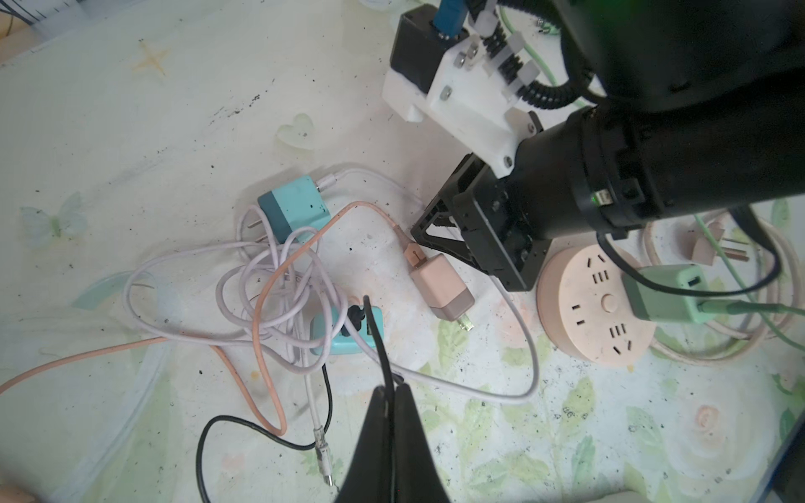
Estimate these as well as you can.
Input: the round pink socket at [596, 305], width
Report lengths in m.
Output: About 0.078 m.
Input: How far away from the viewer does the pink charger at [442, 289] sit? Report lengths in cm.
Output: About 21.7 cm.
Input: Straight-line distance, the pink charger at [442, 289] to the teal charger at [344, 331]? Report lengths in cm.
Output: About 8.0 cm.
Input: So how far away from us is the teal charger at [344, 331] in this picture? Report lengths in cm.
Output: About 20.9 cm.
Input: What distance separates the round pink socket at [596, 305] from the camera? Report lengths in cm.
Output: About 24.9 cm.
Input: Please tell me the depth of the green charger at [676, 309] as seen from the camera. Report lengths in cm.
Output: About 21.9 cm.
